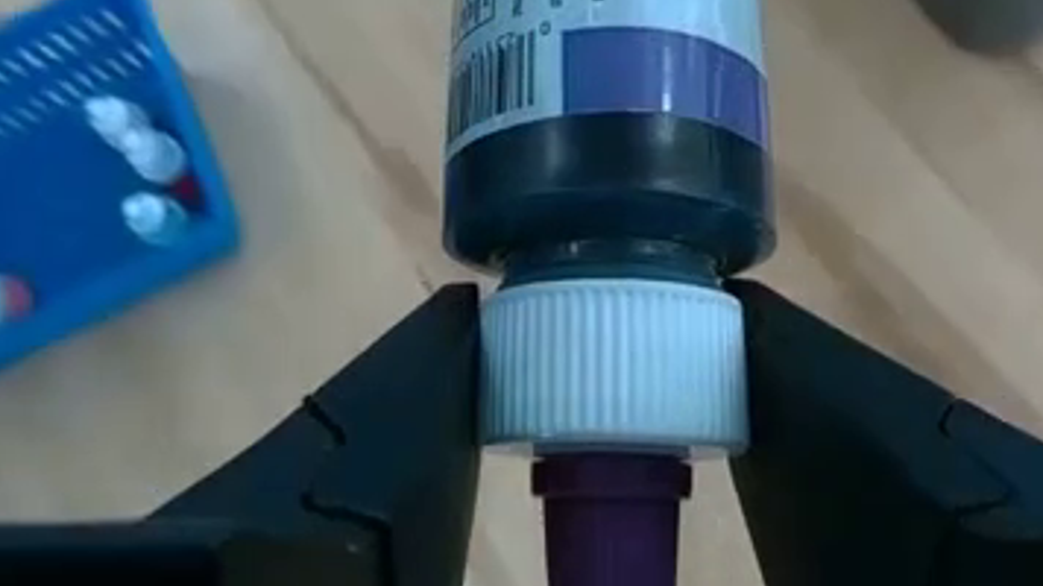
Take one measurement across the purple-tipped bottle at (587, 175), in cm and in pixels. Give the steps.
Actual size ≈ 3.2 cm
Endpoints: (446, 175), (769, 175)
Size in pixels = 769 - 446 = 323 px
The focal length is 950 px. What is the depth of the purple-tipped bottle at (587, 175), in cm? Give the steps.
Distance from the camera = focal length × actual size / size in pixels = 950 × 3.2 / 323 = 9.4 cm
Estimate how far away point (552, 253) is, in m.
0.091
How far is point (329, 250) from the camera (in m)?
0.369
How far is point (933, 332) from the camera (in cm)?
33.2
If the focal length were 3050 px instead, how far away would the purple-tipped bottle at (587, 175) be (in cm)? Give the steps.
Distance from the camera = focal length × actual size / size in pixels = 3050 × 3.2 / 323 = 30.2 cm
